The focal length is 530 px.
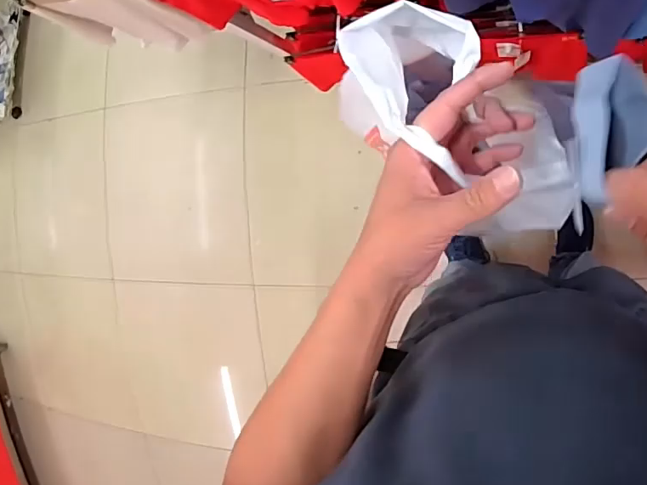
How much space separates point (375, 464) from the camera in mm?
288

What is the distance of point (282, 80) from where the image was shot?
4.959ft

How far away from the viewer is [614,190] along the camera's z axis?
21.4 cm

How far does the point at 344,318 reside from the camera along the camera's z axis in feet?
1.135

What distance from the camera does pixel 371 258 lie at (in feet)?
1.096

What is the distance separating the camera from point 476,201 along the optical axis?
11.16 inches

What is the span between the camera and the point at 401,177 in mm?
324
